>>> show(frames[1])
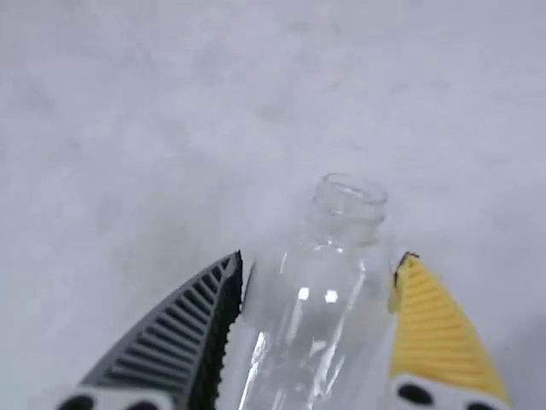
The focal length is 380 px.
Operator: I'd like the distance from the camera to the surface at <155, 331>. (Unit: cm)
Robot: 9.3 centimetres
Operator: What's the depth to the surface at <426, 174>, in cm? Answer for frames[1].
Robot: 12.1 centimetres
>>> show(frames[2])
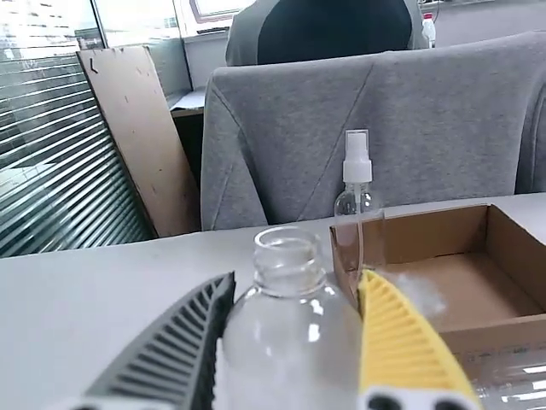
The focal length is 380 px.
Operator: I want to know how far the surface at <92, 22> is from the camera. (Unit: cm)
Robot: 107.1 centimetres
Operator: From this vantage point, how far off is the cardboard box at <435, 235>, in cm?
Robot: 37.6 centimetres
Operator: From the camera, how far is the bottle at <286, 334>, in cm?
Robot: 10.6 centimetres
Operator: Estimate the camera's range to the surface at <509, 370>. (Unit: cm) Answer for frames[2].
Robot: 25.6 centimetres
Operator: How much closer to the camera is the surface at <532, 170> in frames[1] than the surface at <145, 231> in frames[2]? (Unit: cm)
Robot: 104.8 centimetres
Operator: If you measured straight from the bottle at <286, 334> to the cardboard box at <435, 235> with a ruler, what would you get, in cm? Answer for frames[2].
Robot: 31.1 centimetres
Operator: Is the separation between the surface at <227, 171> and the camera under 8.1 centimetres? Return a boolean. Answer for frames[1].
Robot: false
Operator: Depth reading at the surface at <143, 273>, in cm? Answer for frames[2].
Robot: 43.7 centimetres
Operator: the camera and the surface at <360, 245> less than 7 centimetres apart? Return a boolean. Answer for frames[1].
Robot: false
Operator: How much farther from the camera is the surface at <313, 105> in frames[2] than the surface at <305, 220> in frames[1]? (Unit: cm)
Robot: 29.4 centimetres
